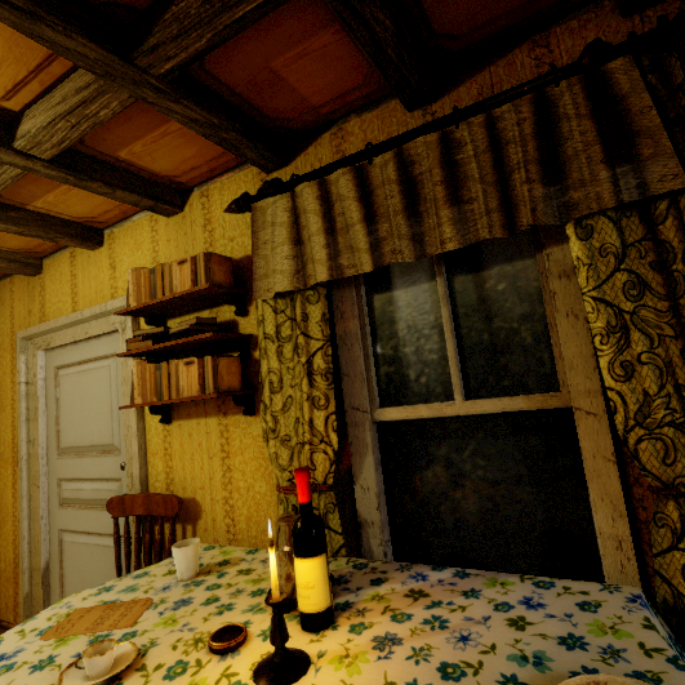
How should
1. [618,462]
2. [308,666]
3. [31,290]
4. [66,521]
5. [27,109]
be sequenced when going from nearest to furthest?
1. [308,666]
2. [618,462]
3. [27,109]
4. [66,521]
5. [31,290]

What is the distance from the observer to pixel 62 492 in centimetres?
330

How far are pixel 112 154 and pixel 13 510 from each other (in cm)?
311

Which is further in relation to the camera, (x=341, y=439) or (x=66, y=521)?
(x=66, y=521)

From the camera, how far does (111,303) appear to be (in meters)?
2.89

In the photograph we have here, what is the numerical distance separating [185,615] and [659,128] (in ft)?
7.34

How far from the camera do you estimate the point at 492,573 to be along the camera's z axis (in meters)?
1.48

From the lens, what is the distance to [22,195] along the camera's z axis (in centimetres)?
249

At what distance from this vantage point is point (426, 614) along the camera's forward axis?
51.0 inches

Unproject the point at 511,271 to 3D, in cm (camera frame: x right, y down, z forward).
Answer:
(70, -30, 167)

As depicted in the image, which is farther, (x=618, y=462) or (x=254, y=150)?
(x=254, y=150)

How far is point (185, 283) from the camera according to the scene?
224cm

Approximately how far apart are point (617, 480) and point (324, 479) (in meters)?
1.15

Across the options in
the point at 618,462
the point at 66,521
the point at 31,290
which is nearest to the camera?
the point at 618,462

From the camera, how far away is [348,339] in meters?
1.97

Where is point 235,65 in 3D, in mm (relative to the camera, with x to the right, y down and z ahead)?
(-430, -1123, 1645)

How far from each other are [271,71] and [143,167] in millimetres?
1026

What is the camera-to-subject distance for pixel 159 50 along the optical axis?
55.7 inches

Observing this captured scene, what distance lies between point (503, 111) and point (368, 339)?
1.08 m

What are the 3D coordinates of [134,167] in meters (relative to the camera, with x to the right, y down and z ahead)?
(-1.14, -0.97, 2.30)

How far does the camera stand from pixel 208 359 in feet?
7.00

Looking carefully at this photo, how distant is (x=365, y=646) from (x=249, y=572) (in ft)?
2.52

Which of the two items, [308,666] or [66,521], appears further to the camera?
[66,521]
